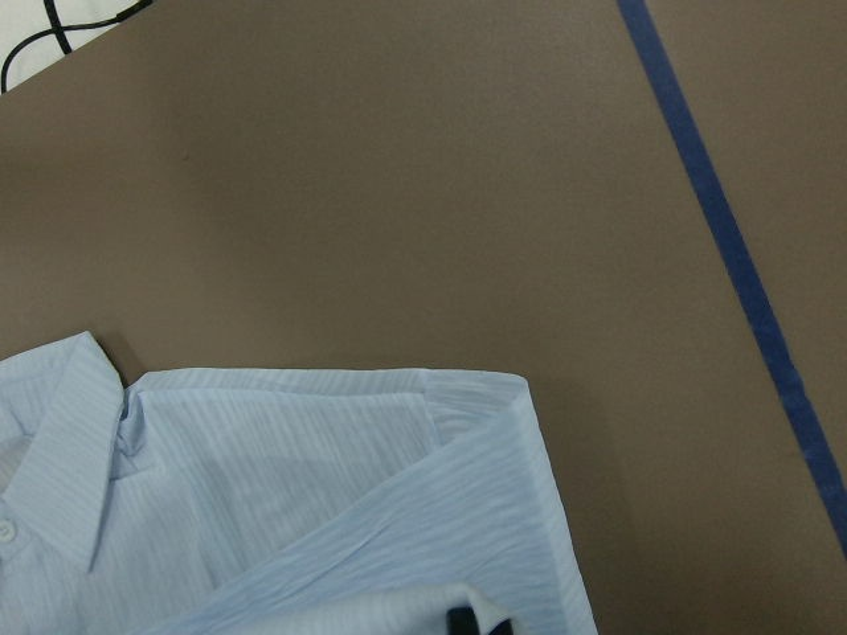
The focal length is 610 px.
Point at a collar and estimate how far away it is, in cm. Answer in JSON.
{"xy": [57, 488], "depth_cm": 32.0}
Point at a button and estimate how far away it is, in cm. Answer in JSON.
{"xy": [7, 528], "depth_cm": 32.8}
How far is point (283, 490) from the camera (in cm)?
29.3
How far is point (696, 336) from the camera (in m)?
0.253
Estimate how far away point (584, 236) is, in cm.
26.3
